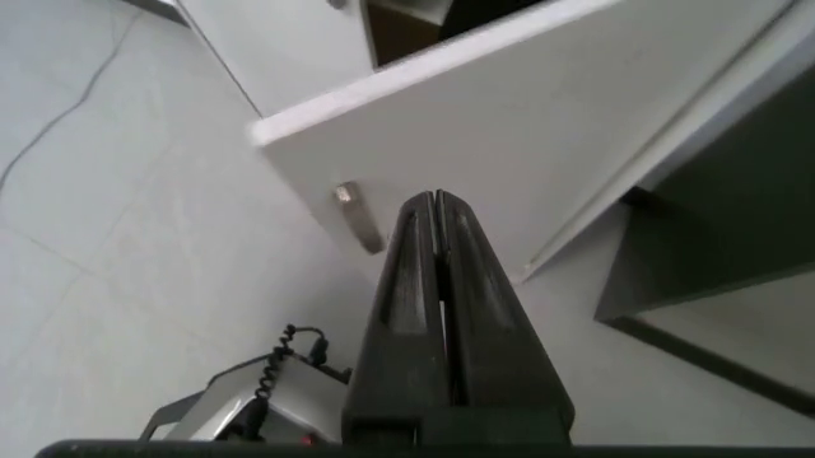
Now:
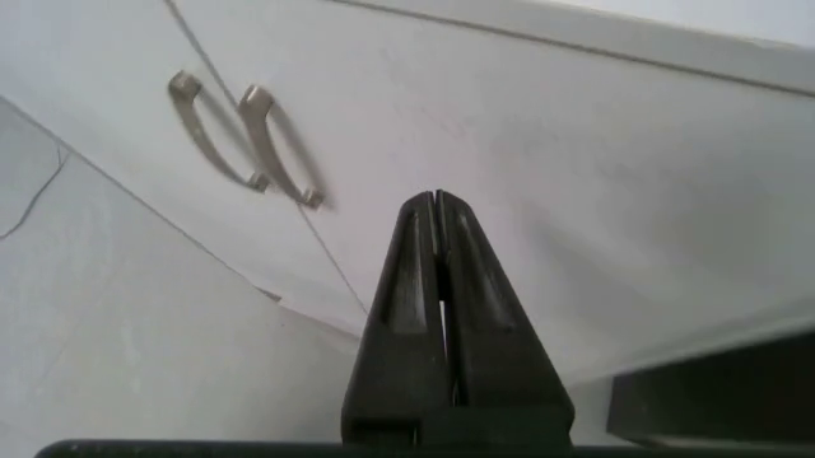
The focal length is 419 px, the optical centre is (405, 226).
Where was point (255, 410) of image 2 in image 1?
[288, 277]
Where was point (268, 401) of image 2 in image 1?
[300, 271]
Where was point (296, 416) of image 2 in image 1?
[323, 285]
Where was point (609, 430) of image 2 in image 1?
[597, 317]
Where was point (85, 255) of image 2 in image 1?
[141, 132]
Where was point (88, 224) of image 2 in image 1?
[143, 105]
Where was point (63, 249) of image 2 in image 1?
[121, 126]
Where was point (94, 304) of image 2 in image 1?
[150, 176]
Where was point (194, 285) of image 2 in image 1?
[238, 166]
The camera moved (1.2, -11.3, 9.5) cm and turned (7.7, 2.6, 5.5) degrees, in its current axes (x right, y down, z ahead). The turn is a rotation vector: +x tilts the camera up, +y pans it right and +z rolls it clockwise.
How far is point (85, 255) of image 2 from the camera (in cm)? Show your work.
In image 1: (141, 132)
Lens distortion: small
Without the rotation = (141, 132) rotated by (-7.7, -2.6, -5.5) degrees = (113, 214)
Shift in y = 214 - 255 = -41 px
Pixels from centre = 214 - 226 = -12 px
Depth = (focal length * move down - pixels from centre * move ahead) / shift = (419 * (-11.3) - (-12) * 9.5) / (-41) = (-4734.7 - (-114)) / (-41) = -4620.7 / (-41) = 112.7 cm
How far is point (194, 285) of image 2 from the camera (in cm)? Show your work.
In image 1: (238, 166)
Lens distortion: small
Without the rotation = (238, 166) rotated by (-7.7, -2.6, -5.5) degrees = (215, 239)
Shift in y = 239 - 285 = -46 px
Pixels from centre = 239 - 226 = 13 px
Depth = (focal length * move down - pixels from centre * move ahead) / shift = (419 * (-11.3) - 13 * 9.5) / (-46) = (-4734.7 - 123.5) / (-46) = -4858.2 / (-46) = 105.6 cm
